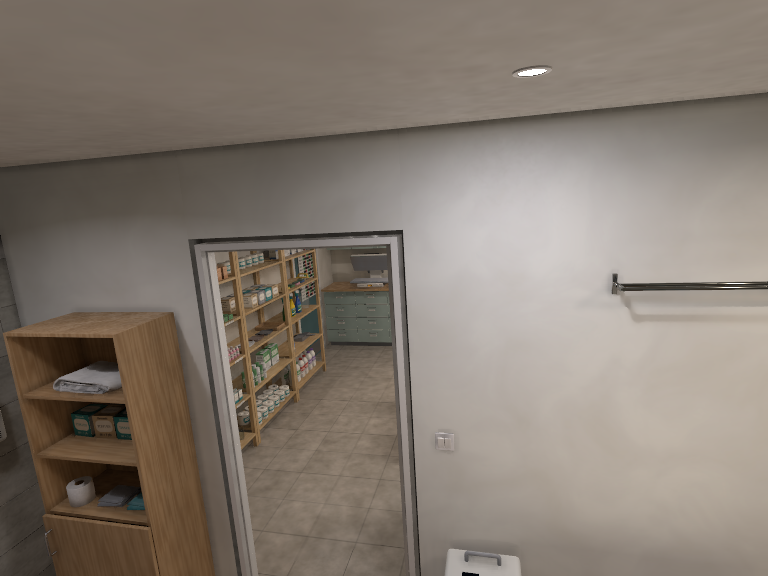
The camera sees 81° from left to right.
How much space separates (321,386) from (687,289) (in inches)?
174.34

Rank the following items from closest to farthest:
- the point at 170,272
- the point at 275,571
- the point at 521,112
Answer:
the point at 521,112 < the point at 170,272 < the point at 275,571

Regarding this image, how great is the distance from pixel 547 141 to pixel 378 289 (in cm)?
486.1

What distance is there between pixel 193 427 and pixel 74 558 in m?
0.79

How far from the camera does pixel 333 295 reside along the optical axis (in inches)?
262.64

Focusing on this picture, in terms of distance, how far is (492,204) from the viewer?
5.784 ft

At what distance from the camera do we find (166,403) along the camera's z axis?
2.15 m

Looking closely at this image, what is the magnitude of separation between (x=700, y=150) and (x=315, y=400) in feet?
14.17

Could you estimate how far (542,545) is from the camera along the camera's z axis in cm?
201.7

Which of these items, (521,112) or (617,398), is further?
(617,398)

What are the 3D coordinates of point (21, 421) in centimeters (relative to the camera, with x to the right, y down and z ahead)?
(-196.1, 72.2, 243.7)

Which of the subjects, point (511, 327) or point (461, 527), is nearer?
point (511, 327)

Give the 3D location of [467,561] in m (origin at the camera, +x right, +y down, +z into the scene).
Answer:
(0.366, 1.199, 1.974)

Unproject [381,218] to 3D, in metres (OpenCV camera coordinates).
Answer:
(-0.010, -0.289, 1.874)

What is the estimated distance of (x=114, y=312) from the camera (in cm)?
227.2

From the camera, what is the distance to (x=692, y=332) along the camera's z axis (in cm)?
169.7

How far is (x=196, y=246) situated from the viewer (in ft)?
6.88

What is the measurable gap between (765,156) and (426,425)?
63.49 inches

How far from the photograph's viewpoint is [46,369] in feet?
7.14

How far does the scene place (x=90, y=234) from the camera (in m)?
2.22

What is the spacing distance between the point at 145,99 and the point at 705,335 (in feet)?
6.50

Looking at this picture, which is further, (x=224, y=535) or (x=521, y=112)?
(x=224, y=535)

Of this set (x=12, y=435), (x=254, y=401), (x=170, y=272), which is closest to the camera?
(x=170, y=272)
